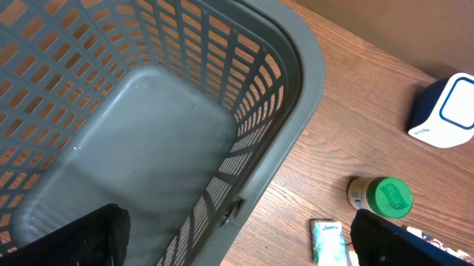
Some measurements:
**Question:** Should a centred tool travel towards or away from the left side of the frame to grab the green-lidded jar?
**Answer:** away from

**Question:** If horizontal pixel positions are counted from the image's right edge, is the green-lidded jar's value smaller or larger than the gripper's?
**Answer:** smaller

